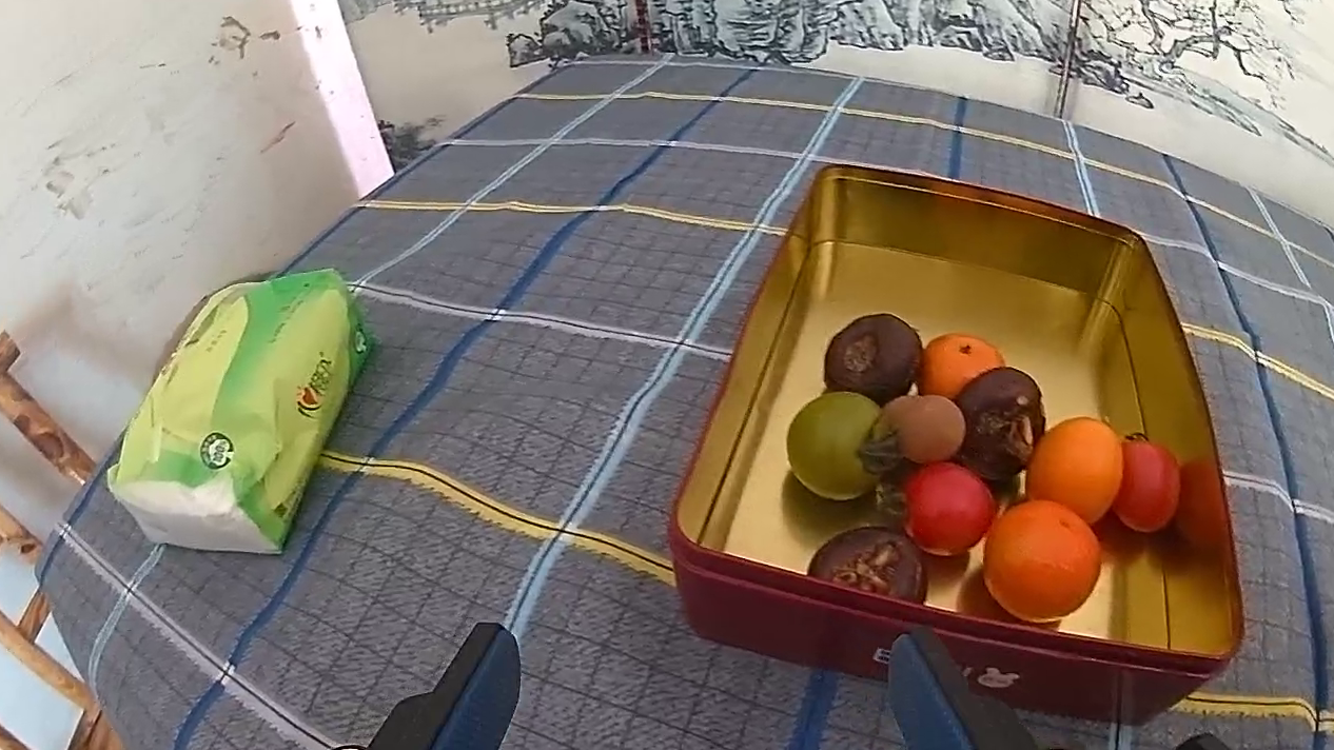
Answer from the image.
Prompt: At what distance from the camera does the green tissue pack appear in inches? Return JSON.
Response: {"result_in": 8.6}

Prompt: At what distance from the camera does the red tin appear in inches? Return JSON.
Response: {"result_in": 6.7}

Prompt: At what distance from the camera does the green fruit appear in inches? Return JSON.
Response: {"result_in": 8.3}

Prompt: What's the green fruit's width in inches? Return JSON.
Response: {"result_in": 1.0}

